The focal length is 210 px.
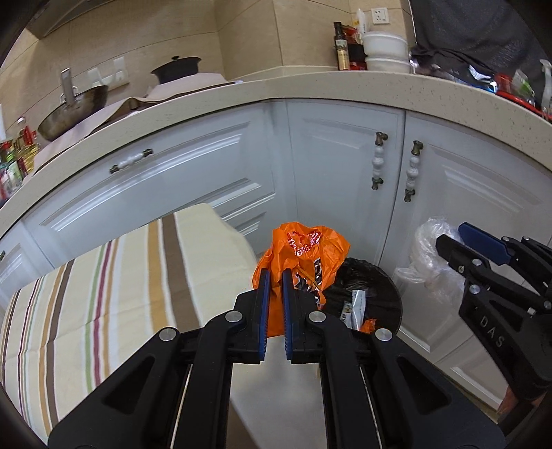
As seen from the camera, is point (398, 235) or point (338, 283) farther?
point (338, 283)

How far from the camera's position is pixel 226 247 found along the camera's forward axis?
297 mm

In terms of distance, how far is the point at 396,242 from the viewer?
43.4 centimetres

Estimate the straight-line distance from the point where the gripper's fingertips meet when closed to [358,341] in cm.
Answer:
7.0

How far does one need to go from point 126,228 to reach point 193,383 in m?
0.567

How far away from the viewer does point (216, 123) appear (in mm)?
499

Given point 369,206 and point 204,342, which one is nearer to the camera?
point 204,342

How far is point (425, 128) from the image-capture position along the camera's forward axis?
0.266m

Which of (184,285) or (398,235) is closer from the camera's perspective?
(184,285)

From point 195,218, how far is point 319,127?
35.4 cm

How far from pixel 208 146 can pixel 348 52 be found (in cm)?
62.2

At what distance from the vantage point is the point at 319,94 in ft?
1.274

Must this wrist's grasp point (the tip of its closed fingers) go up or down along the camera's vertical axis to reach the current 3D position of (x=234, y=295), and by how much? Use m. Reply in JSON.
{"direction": "down", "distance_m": 0.046}

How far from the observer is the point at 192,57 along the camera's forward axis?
541 millimetres

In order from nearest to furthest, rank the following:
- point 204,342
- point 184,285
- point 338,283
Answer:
1. point 204,342
2. point 184,285
3. point 338,283

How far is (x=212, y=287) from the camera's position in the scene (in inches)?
9.41

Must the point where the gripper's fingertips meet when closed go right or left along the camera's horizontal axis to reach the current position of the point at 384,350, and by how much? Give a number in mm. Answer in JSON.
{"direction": "right", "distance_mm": 38}

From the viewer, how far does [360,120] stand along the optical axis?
0.367 metres

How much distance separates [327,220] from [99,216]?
25.28 inches

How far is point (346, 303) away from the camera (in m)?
0.495

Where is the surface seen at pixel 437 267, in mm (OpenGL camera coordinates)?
(121, -33, -124)

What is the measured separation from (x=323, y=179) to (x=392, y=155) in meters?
0.225

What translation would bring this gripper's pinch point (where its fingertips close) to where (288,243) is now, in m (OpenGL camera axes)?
(0.008, 0.021, -0.013)

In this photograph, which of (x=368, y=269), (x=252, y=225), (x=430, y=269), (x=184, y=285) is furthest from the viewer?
(x=252, y=225)

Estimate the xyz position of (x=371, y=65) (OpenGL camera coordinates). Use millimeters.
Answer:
(348, 582, -567)

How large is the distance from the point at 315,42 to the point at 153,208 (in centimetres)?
81.4

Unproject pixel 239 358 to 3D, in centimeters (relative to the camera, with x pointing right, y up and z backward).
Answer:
(-1.4, -5.0, -6.6)
